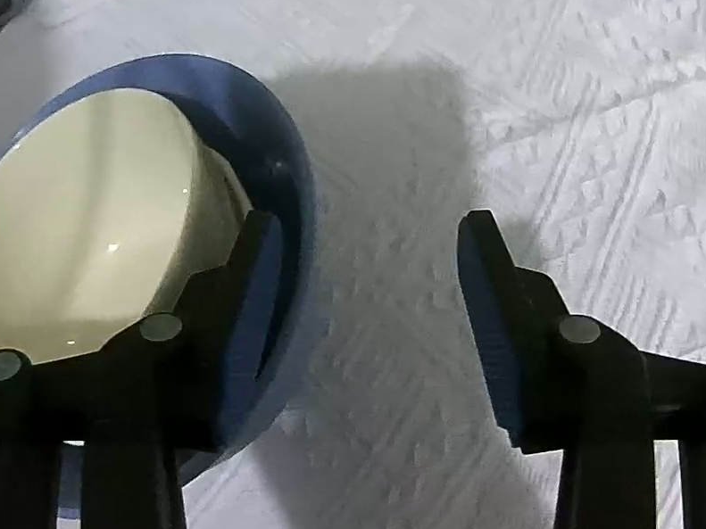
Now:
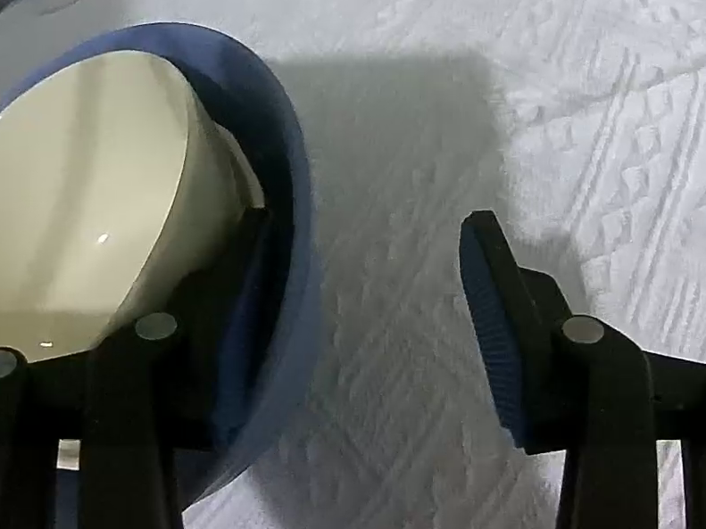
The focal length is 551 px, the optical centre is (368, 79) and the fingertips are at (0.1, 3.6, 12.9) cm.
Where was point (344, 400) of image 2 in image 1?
[338, 381]
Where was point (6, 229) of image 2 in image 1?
[31, 245]
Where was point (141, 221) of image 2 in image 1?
[151, 236]
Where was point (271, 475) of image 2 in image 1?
[273, 446]
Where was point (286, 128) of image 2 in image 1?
[287, 147]
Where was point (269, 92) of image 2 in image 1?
[272, 116]
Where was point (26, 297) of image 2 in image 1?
[50, 308]
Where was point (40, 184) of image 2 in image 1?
[61, 204]
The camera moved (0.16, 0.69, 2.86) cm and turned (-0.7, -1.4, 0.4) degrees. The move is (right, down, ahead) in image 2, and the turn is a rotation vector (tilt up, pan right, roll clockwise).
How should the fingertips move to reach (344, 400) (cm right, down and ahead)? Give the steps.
Match in image 1: (338, 381)
Lens distortion: too large to triangulate
Depth by eye ≈ 15.1 cm
Right of the camera ≈ -0.7 cm
Down from the camera ≈ 10.1 cm
Offset = (right, down, depth) - fingertips = (-0.7, 10.1, 15.1) - (0.1, 3.6, 12.9) = (-0.8, 6.5, 2.2) cm
Between the fingers? no
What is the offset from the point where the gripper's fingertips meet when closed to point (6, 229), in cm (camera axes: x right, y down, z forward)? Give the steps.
Match in image 1: (31, 245)
Lens distortion: too large to triangulate
Depth by eye ≈ 15.8 cm
Right of the camera ≈ -12.7 cm
Down from the camera ≈ 5.3 cm
Offset = (right, down, depth) - fingertips = (-12.7, 5.3, 15.8) - (0.1, 3.6, 12.9) = (-12.8, 1.7, 2.9) cm
Between the fingers? no
